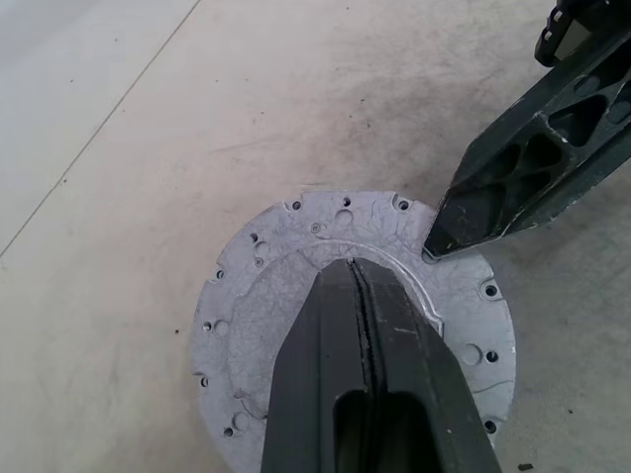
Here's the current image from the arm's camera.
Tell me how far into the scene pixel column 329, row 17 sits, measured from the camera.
23.8 centimeters, roughly.

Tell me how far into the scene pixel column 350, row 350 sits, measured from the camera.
6.3 centimeters, roughly.

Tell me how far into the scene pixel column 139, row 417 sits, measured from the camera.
14.9 centimeters, roughly.

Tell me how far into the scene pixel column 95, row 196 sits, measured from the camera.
21.0 centimeters, roughly.

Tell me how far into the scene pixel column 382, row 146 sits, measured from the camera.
18.3 centimeters, roughly.

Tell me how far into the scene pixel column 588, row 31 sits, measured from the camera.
10.5 centimeters, roughly.

